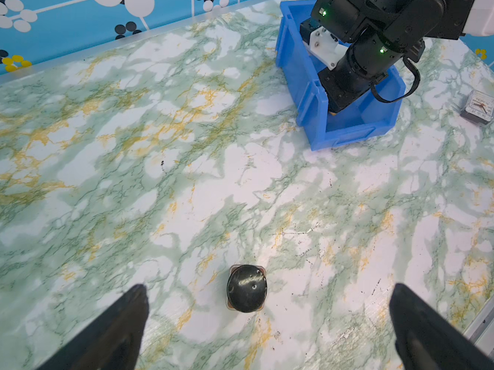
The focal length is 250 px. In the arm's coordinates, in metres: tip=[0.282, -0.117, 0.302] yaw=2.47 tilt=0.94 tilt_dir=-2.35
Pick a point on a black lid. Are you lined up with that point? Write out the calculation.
Black lid: pixel (246, 288)
Where the gripper would land if lowered vertically: (234, 294)
Error right in the picture ≈ 0.013 m
Error up in the picture ≈ 0.005 m
Picture right, in the arm's axes = (cos(yaw), sin(yaw)) = (cos(2.47), sin(2.47)) = (-0.783, 0.622)
Picture up, in the arm's axes = (-sin(yaw), cos(yaw)) = (-0.622, -0.783)
Move = error right × picture right + error up × picture up = 0.013 × (-0.783, 0.622) + 0.005 × (-0.622, -0.783) = (-0.013, 0.004) m
Target = tip + move = (0.282, -0.117) + (-0.013, 0.004) = (0.269, -0.113) m
Distance to move = √((-0.013)² + 0.004²) = 0.014 m
Lined up (within 0.02 m)? 0.014 < 0.02, so yes
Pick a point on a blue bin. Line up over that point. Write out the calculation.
Blue bin: pixel (339, 133)
Where the gripper would land if lowered vertically: (234, 294)
Error right in the picture ≈ 0.167 m
Error up in the picture ≈ 0.226 m
Picture right, in the arm's axes = (cos(yaw), sin(yaw)) = (cos(2.47), sin(2.47)) = (-0.783, 0.622)
Picture up, in the arm's axes = (-sin(yaw), cos(yaw)) = (-0.622, -0.783)
Move = error right × picture right + error up × picture up = 0.167 × (-0.783, 0.622) + 0.226 × (-0.622, -0.783) = (-0.271, -0.073) m
Target = tip + move = (0.282, -0.117) + (-0.271, -0.073) = (0.011, -0.190) m
Distance to move = √((-0.271)² + (-0.073)²) = 0.281 m
Lined up before the move (within 0.02 m)? 0.281 ≥ 0.02, so no
